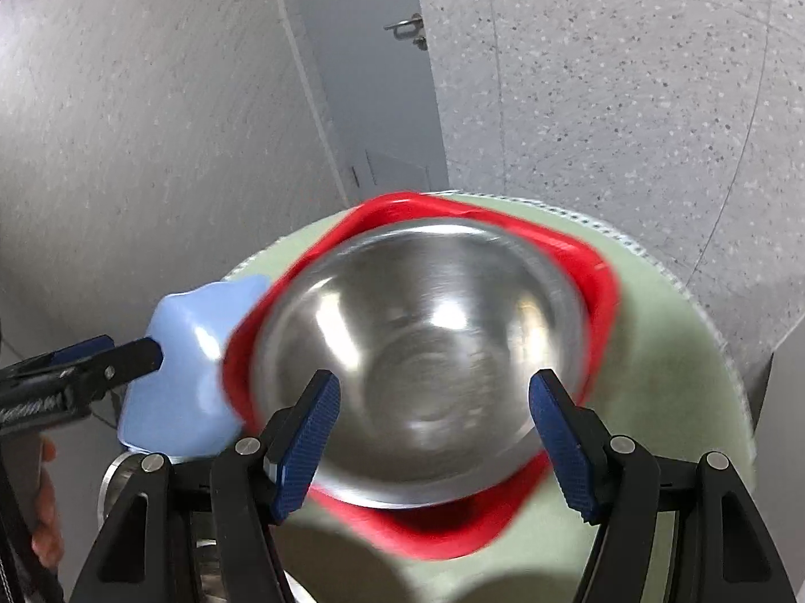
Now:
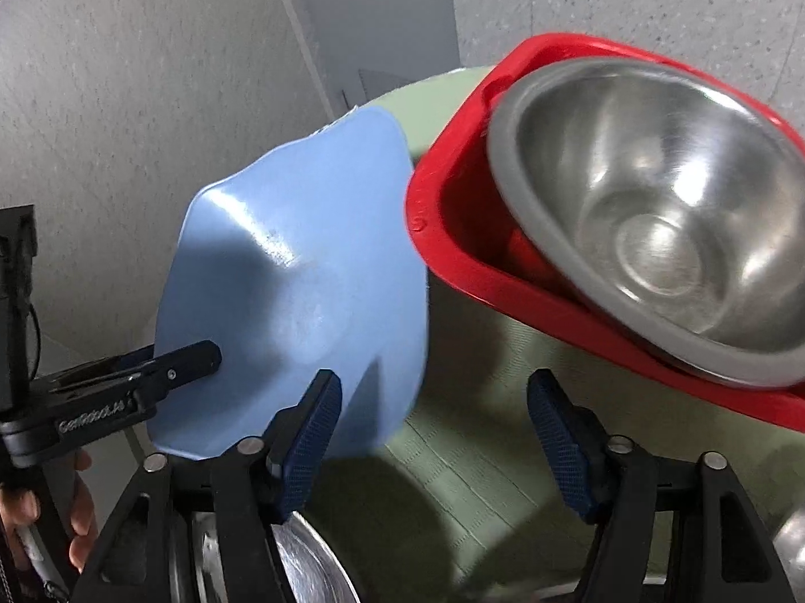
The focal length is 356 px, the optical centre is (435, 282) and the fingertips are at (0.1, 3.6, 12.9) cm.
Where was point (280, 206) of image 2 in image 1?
[211, 320]
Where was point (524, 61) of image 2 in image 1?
[337, 235]
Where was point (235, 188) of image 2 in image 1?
[185, 301]
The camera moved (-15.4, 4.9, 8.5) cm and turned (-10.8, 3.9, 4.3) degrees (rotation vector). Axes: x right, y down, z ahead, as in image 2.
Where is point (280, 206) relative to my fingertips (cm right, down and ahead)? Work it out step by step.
Same point in image 1: (211, 320)
Lens distortion: too large to triangulate
Depth ≈ 19.7 cm
Right of the camera ≈ -9.4 cm
Down from the camera ≈ -4.6 cm
Offset = (right, down, depth) − fingertips = (-9.4, -4.6, 19.7) − (0.1, 3.6, 12.9) = (-9.5, -8.2, 6.8) cm
Between the fingers? no
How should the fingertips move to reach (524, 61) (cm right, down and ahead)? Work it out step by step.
Same point in image 1: (337, 235)
Lens distortion: too large to triangulate
Depth ≈ 16.9 cm
Right of the camera ≈ 5.0 cm
Down from the camera ≈ -12.6 cm
Offset = (right, down, depth) − fingertips = (5.0, -12.6, 16.9) − (0.1, 3.6, 12.9) = (4.9, -16.2, 4.0) cm
Between the fingers? no
